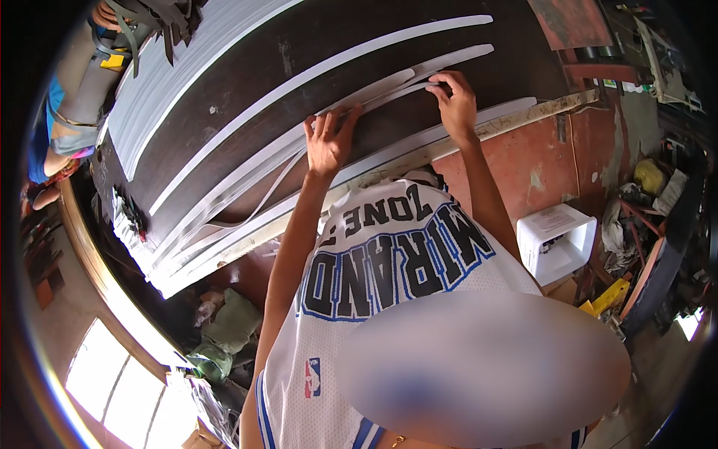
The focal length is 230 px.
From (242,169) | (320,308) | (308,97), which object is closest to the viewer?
(320,308)

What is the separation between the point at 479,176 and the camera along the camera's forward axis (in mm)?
354

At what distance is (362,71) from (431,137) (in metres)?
0.190

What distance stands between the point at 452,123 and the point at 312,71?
0.284 metres

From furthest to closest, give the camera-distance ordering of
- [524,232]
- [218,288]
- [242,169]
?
[218,288] > [524,232] > [242,169]

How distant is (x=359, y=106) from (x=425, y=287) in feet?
1.062

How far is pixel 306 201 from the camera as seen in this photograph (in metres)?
0.399

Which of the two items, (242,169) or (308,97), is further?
(242,169)

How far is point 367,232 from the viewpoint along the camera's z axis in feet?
1.003

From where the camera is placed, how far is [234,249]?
1.832ft

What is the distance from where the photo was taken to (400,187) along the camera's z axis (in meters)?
0.355

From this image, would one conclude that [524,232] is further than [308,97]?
Yes

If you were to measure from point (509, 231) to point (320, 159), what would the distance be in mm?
359

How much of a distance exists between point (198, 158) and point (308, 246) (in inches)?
15.03

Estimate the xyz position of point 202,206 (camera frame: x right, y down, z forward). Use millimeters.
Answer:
(-448, -51, 487)

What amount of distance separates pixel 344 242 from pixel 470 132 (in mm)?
285

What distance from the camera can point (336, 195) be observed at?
0.496 metres

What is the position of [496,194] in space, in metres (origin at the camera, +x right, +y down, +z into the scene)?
(0.216, -0.054, 0.357)

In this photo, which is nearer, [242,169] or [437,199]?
[437,199]

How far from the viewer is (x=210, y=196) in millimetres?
472

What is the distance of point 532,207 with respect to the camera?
1404 mm

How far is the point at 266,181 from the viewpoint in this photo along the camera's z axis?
465 millimetres

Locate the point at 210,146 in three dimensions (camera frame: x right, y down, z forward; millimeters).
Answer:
(-380, -185, 421)
